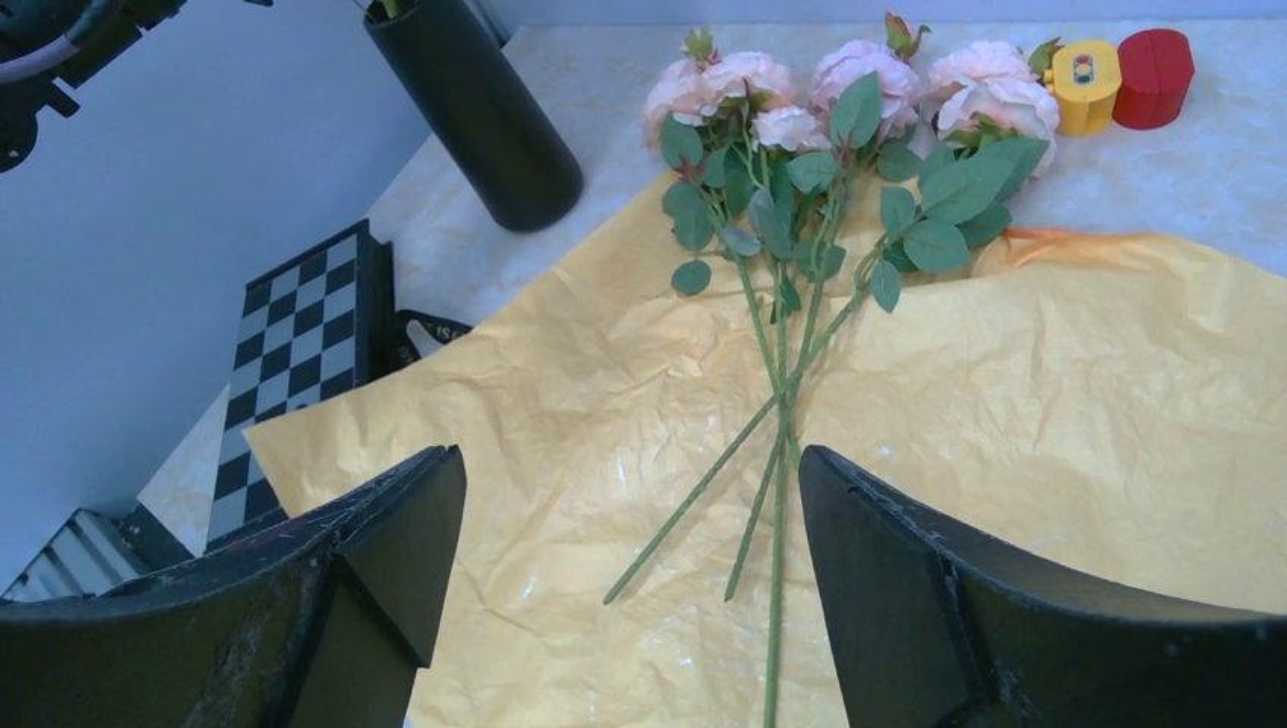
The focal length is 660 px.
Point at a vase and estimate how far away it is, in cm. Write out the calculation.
Position in the image: (489, 122)
Edges: (434, 132), (518, 75)
Span in the image = sqrt((518 - 434)^2 + (132 - 75)^2) = 102 px
True span ≈ 8.3 cm
Distance from the camera = focal length * true span / span in the image = 660 * 8.3 / 102 = 53.7 cm
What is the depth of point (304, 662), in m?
0.08
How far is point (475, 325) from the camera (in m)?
0.58
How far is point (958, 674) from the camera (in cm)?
7.5
